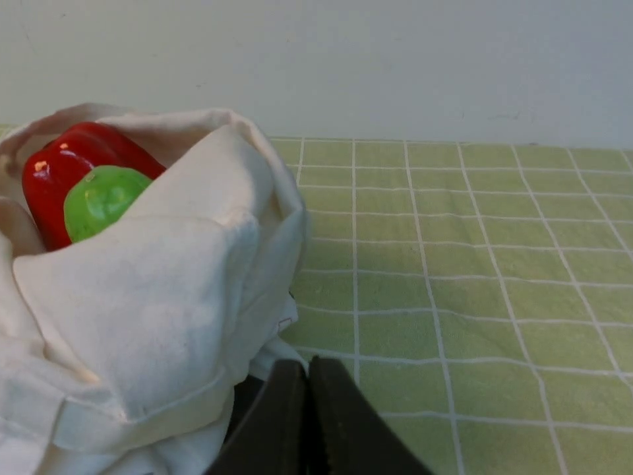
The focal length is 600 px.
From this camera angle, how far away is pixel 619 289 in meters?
0.394

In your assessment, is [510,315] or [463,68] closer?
[510,315]

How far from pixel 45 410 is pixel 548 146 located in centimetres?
50.4

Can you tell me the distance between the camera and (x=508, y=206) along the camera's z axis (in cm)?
47.0

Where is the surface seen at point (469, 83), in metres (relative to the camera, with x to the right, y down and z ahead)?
(0.128, -0.130, 0.518)

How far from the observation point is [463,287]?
389mm

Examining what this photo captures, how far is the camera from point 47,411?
15.3 centimetres

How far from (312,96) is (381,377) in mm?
291

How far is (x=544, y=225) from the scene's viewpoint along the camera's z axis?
1.480 feet

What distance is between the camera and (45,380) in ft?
0.489

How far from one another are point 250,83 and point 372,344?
0.284m

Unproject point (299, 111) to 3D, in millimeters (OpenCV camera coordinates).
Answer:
(-16, -114, 544)

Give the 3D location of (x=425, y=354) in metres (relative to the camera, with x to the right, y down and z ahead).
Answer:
(0.061, 0.065, 0.339)

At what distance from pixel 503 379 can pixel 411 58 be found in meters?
0.435

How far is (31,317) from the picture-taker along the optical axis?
0.156 meters

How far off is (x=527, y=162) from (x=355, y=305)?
24.6 centimetres

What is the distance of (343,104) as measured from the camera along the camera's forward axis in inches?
21.12

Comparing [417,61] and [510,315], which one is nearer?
[510,315]

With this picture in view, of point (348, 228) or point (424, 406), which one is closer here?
point (424, 406)

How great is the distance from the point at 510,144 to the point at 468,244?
0.551 feet

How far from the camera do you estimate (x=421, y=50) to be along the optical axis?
501 mm
